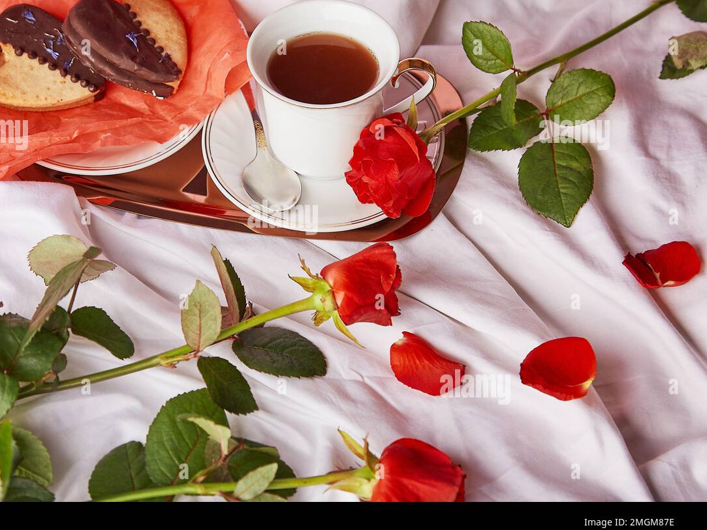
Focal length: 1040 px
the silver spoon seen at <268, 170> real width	1.2 inches.
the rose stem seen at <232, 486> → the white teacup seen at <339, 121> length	8.8 inches.
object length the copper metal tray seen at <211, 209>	11.1 inches.
